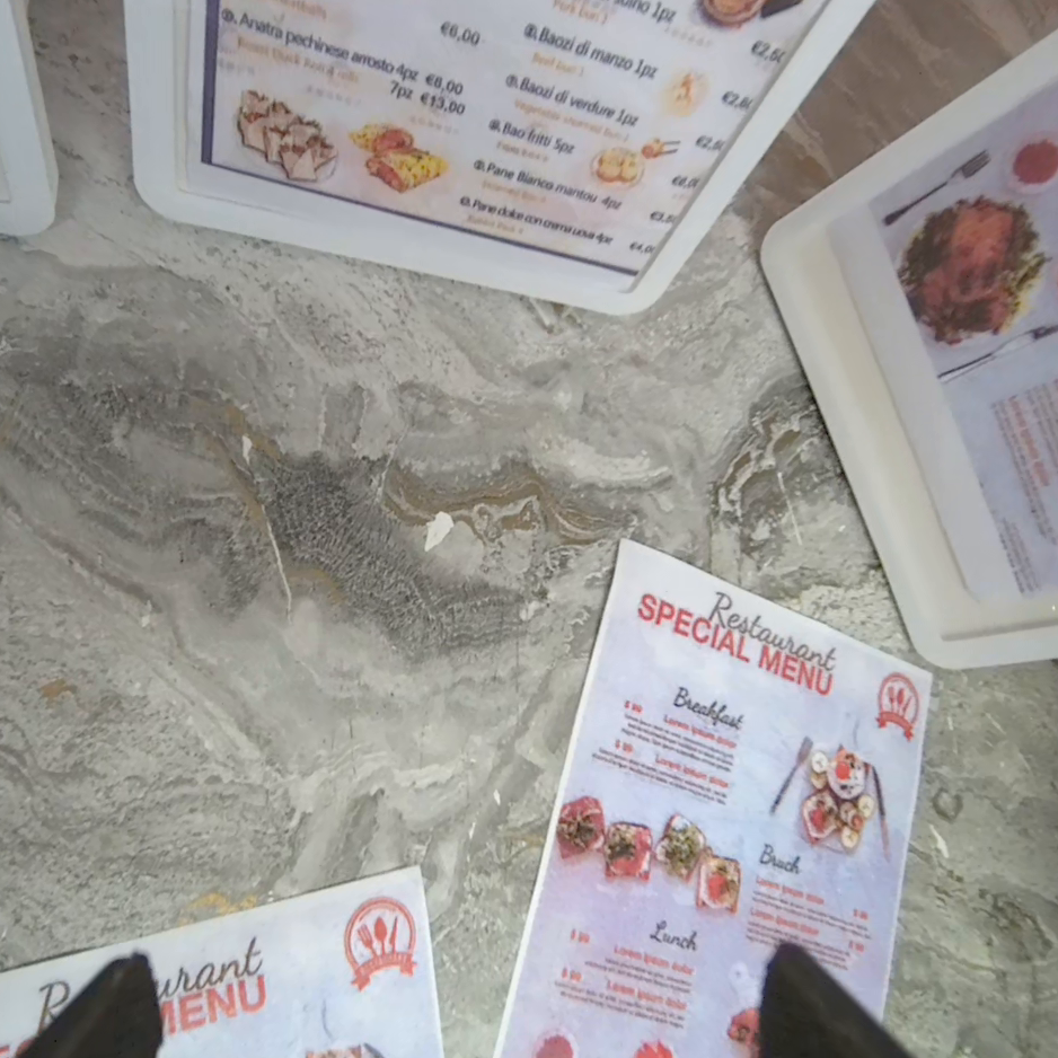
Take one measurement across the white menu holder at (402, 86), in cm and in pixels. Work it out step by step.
Real size ~ 16.9 cm
Edges: (130, 86), (811, 86)
Apparent size = 811 - 130 = 681 px
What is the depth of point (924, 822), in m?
0.277
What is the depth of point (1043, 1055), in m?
0.279
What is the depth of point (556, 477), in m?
0.249
